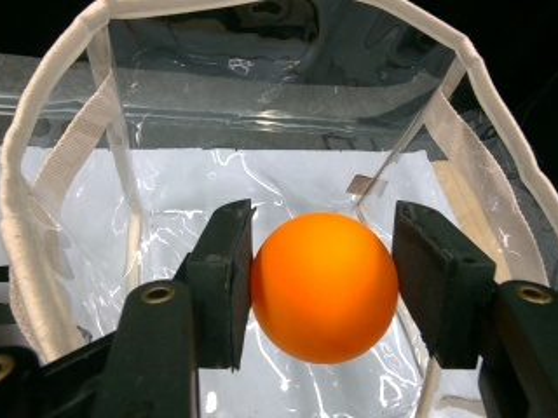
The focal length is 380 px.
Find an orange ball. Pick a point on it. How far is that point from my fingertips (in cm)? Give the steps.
Where the fingertips would meet: at (322, 230), depth ~ 11.2 cm
Orange ball: at (325, 279), depth ~ 8.4 cm
Forward = object depth - fingertip depth = 8.4 - 11.2 = -2.8 cm
Right of the fingertips ~ -0.1 cm
Down from the fingertips ~ 0.9 cm
Distance = sqrt(forward**2 + right**2 + down**2) = sqrt((-2.8)**2 + (-0.1)**2 + 0.9**2) = 2.9 cm
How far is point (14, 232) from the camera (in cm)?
10.9
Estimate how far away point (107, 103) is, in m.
0.199
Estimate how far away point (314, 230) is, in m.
0.093
